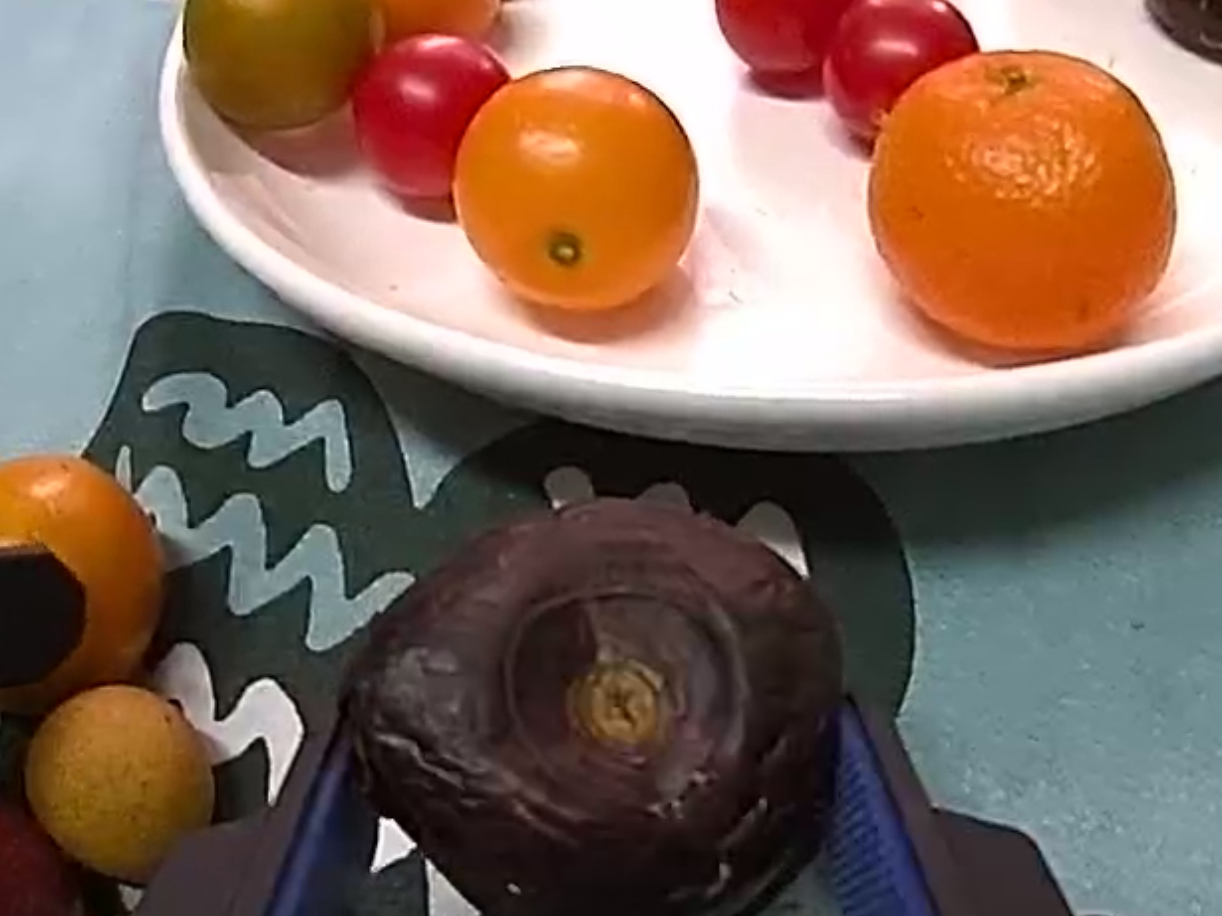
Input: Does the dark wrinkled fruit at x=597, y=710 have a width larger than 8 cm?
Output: Nope.
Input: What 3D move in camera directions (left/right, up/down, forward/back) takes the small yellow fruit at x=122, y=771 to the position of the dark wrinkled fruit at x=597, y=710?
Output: Right by 6.0 cm, up by 1.8 cm, back by 3.3 cm.
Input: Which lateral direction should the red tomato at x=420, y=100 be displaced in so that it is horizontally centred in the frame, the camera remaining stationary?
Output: Right.
